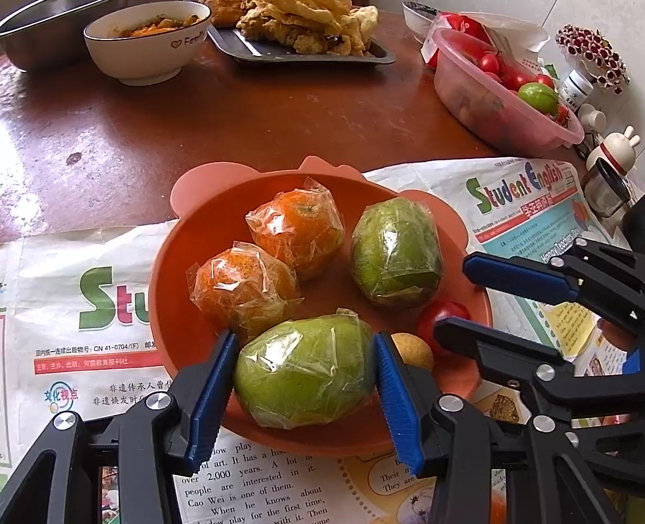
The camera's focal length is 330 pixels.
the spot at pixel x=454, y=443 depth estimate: 6.4 centimetres
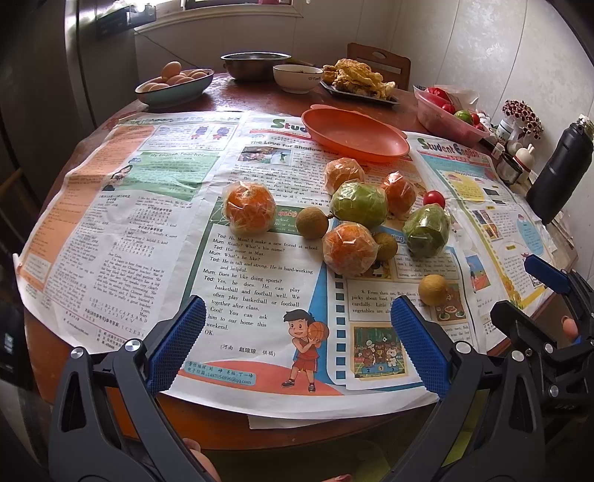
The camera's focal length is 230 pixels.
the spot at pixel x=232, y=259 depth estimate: 17.2 centimetres
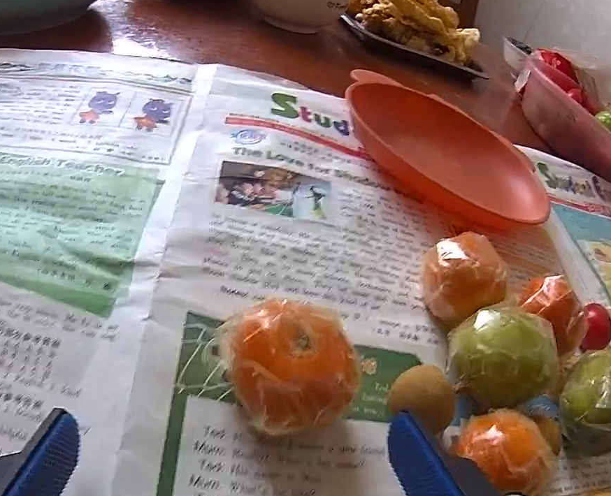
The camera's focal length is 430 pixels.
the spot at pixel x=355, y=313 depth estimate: 17.9 centimetres
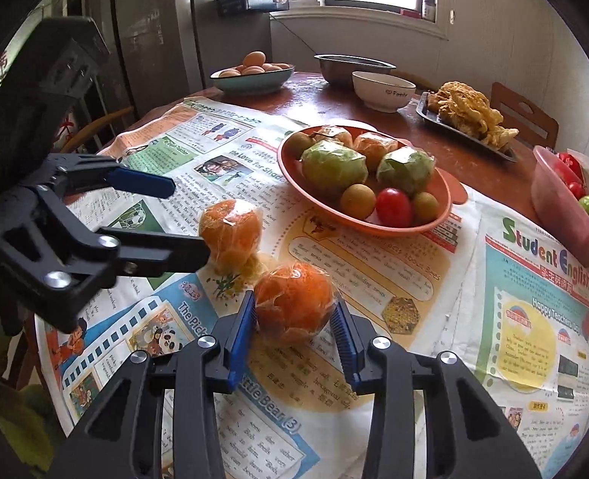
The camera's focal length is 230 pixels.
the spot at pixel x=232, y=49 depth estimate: 72.8 centimetres
